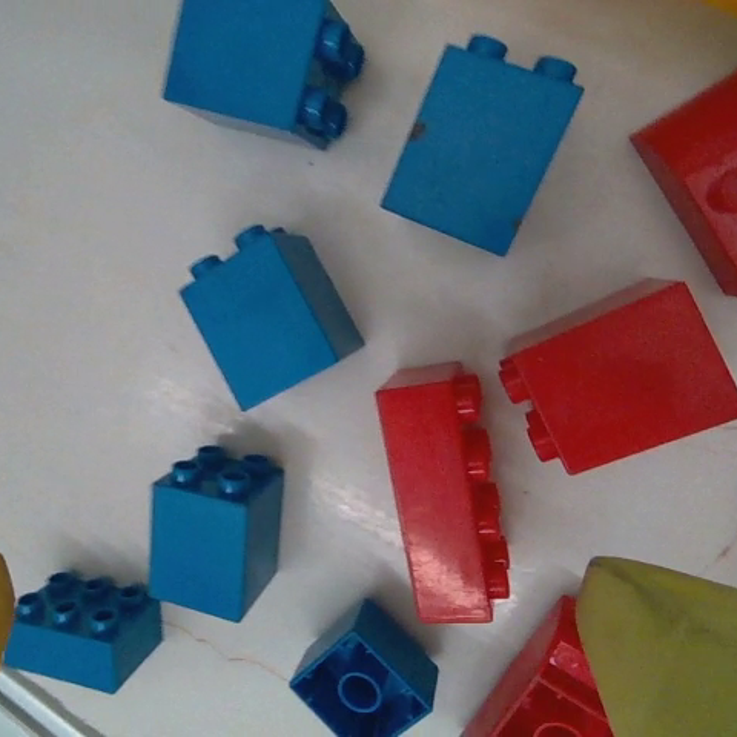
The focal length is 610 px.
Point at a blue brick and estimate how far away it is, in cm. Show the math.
Location: (493, 118)
Opposite edges: (446, 233), (515, 67)
Size in the image = √((515 - 446)² + (233 - 67)²) = 180 px
True size ≈ 3.8 cm
Distance from the camera = focal length × true size / size in the image = 610 × 3.8 / 180 = 12.9 cm
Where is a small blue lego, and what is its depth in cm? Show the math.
Location: (264, 68)
Opposite edges: (175, 38), (351, 81)
Size in the image = √((351 - 175)² + (81 - 38)²) = 181 px
True size ≈ 4.8 cm
Distance from the camera = focal length × true size / size in the image = 610 × 4.8 / 181 = 16.2 cm
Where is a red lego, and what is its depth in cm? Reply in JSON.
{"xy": [438, 453], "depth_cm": 14.9}
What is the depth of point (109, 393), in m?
0.22
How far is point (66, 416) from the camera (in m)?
0.23
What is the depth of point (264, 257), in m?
0.16
